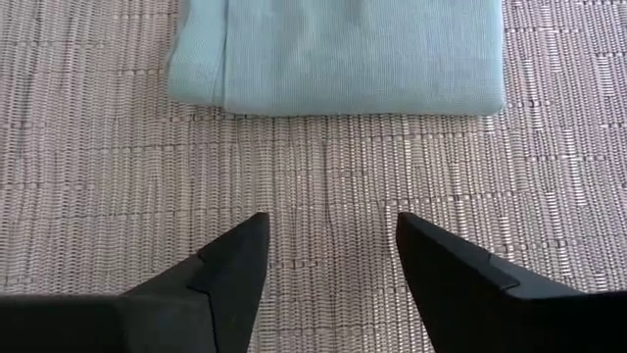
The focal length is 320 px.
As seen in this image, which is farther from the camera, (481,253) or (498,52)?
(498,52)

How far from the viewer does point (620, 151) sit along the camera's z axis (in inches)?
5.30

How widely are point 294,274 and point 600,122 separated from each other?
0.146 m

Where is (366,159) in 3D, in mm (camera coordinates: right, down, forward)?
(22, -8, 130)

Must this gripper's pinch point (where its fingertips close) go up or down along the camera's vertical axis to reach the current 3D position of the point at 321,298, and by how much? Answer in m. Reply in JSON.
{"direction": "down", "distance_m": 0.027}

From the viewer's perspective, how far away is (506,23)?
14.4 cm

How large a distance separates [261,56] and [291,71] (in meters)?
0.014

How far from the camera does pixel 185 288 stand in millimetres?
59

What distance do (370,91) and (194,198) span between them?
0.081 m

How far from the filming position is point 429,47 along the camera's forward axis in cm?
12.5

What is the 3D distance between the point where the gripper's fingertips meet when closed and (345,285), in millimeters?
25

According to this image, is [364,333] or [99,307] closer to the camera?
[99,307]

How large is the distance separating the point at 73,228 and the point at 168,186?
3.8 cm

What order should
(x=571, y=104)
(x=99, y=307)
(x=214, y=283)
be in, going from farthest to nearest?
(x=571, y=104)
(x=214, y=283)
(x=99, y=307)

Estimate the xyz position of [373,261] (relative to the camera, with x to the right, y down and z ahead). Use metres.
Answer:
(0.023, 0.032, 0.122)

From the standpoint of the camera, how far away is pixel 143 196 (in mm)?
123

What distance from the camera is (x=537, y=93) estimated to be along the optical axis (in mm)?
138

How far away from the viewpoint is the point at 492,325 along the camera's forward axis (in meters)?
0.061

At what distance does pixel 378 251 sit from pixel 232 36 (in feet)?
0.337

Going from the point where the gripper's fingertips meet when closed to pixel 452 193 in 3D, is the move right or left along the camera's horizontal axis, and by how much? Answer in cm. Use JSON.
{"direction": "right", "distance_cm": 4.6}

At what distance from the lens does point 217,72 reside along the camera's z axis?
124 mm

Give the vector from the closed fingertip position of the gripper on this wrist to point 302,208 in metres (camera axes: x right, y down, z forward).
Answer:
(-0.015, -0.007, 0.016)

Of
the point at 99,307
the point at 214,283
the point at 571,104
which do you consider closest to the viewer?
the point at 99,307

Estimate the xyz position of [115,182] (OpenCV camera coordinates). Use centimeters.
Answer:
(-7.8, 0.2, 12.4)

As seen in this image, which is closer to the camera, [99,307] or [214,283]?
[99,307]

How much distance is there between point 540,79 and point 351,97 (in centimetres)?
8.8

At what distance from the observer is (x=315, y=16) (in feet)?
0.419
